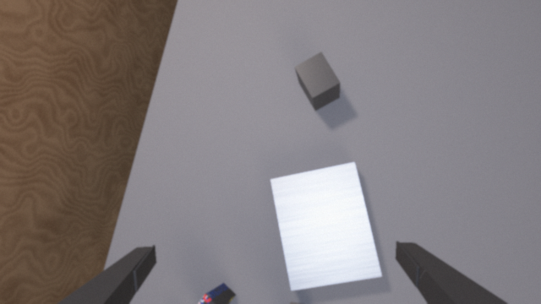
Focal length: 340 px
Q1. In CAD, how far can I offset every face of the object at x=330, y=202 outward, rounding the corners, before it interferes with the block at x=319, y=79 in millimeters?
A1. 63mm.

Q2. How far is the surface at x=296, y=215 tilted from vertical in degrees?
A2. 90 degrees.

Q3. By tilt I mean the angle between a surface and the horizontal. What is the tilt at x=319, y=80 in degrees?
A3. 0 degrees.

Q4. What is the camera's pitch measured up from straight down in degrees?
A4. 15 degrees.

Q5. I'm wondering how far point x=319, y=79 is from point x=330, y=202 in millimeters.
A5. 114mm.

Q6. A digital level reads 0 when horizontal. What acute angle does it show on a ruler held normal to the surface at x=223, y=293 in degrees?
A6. 0 degrees.

